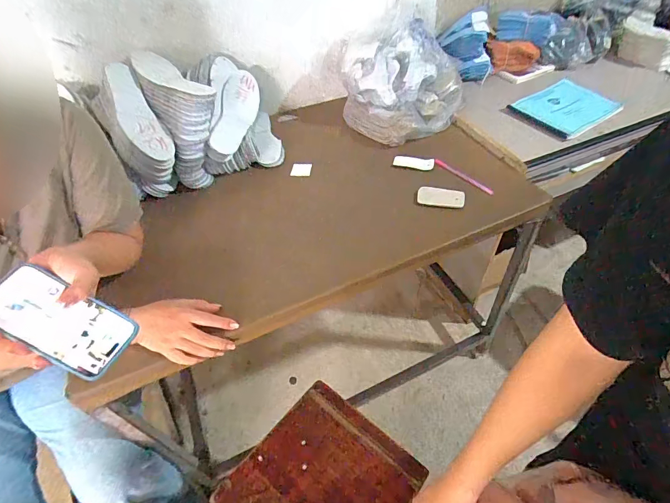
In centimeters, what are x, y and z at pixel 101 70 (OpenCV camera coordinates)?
(-54.6, -42.6, 93.9)

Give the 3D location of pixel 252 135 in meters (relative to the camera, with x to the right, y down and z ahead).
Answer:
(-0.200, -0.288, 0.955)

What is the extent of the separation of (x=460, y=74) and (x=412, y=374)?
3.226 feet

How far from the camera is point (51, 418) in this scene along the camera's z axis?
2.483 ft

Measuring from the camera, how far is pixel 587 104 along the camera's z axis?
1082 mm

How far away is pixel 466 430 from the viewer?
4.080ft

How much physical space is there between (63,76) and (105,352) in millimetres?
787

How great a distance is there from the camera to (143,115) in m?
0.89

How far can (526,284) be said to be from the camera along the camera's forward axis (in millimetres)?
1584

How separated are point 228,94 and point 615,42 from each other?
1.31m

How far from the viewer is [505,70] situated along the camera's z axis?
47.17 inches

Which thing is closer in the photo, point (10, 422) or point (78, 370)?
point (78, 370)

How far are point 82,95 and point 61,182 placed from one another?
45.1 centimetres

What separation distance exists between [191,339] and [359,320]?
0.94 m

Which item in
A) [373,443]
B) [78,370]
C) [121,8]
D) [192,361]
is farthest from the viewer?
[121,8]

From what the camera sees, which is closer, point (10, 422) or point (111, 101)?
point (10, 422)

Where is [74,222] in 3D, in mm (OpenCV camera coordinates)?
(-435, -48, 674)

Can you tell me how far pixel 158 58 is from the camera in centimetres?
93.8

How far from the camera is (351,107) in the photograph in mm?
1059

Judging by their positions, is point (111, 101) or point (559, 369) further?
point (111, 101)

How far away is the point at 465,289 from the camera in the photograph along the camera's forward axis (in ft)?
4.64

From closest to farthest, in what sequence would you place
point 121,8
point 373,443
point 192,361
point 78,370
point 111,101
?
point 78,370, point 192,361, point 373,443, point 111,101, point 121,8

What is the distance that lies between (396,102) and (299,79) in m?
0.34
